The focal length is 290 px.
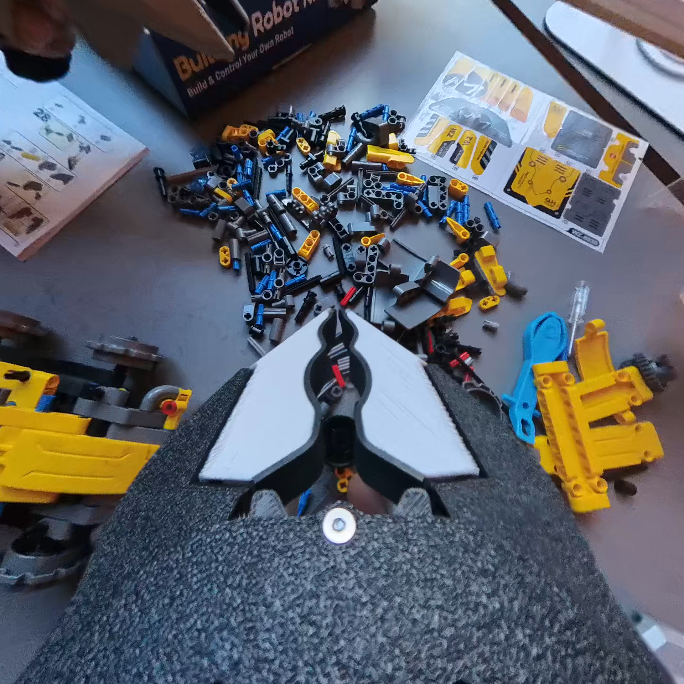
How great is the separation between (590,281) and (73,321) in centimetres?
38.4

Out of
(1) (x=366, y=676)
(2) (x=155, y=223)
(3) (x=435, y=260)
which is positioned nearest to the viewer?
(1) (x=366, y=676)

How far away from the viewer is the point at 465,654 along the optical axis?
38 millimetres

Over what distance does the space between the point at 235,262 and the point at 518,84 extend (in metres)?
0.307

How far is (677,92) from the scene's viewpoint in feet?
0.873

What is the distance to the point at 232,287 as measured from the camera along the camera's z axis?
0.212 metres

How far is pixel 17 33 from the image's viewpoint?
162 millimetres

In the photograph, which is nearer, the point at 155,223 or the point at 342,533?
the point at 342,533

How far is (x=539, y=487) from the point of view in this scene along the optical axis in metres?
0.062

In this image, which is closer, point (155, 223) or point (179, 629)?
point (179, 629)

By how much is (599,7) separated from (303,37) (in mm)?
222

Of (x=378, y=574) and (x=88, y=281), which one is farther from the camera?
(x=88, y=281)

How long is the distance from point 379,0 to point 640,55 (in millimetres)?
256

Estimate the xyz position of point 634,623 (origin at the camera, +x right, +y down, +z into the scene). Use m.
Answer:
(0.158, 0.152, 0.155)

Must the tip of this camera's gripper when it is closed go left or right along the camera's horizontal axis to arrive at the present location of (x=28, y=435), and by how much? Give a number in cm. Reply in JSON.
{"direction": "left", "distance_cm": 14.5}

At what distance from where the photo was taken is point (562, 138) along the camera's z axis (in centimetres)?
25.4

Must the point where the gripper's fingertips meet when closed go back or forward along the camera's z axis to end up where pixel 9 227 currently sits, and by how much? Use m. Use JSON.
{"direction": "forward", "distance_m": 0.059}

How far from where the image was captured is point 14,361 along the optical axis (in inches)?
6.57

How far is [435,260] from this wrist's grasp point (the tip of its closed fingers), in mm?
89

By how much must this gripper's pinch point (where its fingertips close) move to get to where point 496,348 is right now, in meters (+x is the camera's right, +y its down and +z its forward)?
(0.113, 0.019, 0.056)

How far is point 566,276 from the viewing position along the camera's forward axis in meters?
0.224

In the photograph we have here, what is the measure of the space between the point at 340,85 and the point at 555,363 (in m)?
0.290

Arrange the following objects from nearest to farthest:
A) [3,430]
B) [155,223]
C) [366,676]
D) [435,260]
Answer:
[366,676] < [3,430] < [435,260] < [155,223]

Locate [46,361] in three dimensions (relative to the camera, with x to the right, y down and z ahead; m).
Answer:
(-0.176, 0.012, 0.170)

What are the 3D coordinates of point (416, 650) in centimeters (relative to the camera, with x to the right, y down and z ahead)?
(1.0, 4.1, 3.9)

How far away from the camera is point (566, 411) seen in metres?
0.189

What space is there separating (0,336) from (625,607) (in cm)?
40.8
